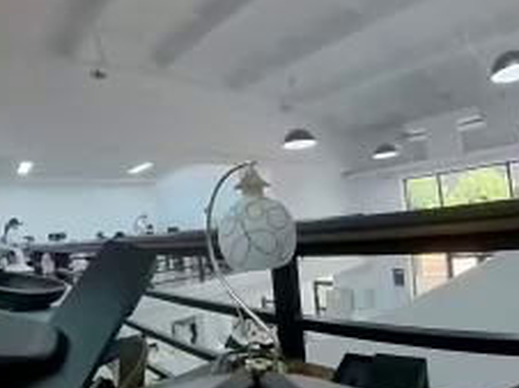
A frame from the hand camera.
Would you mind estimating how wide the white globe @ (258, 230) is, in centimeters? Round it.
13 centimeters
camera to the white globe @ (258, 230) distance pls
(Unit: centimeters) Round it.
58 centimeters
